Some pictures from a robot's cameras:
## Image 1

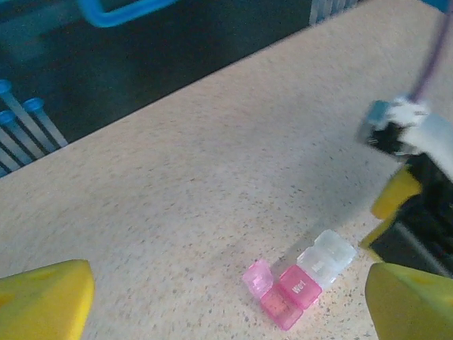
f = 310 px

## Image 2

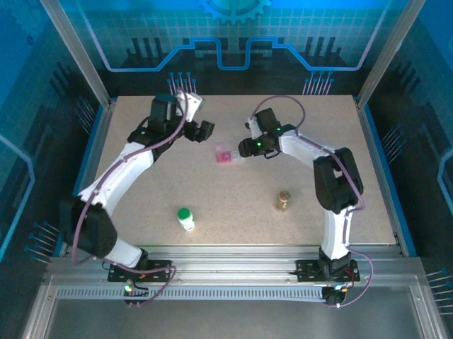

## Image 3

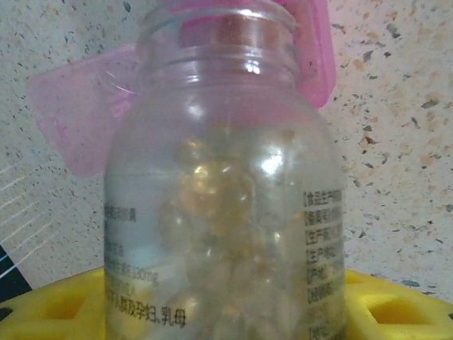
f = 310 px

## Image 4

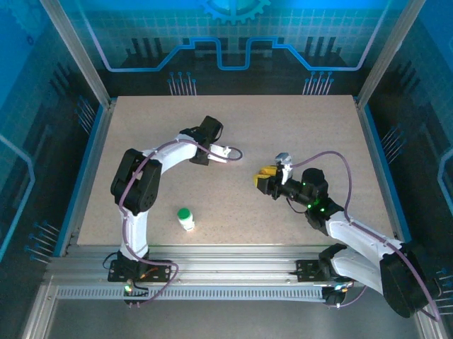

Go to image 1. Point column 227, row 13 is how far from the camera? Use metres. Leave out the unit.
0.47

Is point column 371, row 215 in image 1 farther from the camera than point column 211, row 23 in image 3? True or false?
True.

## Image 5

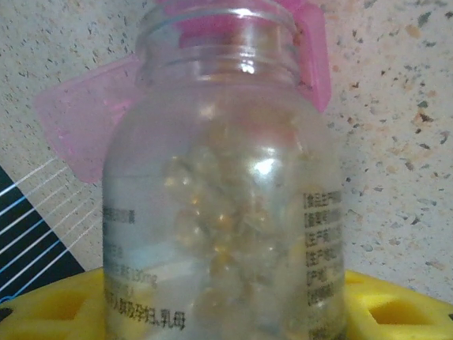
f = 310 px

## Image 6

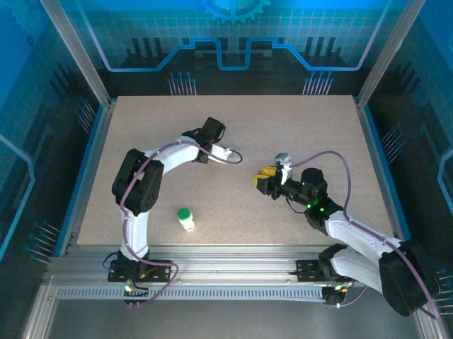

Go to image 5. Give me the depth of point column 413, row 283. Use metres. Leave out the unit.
0.12

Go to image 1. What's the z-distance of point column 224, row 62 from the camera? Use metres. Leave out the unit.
0.53

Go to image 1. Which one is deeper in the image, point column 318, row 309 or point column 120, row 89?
point column 120, row 89

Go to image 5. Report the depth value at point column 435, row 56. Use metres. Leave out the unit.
0.07

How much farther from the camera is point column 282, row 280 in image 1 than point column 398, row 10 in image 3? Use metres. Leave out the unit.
0.24

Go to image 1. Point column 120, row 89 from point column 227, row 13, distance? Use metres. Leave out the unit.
0.20

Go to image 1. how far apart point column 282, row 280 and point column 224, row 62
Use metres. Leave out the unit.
0.38

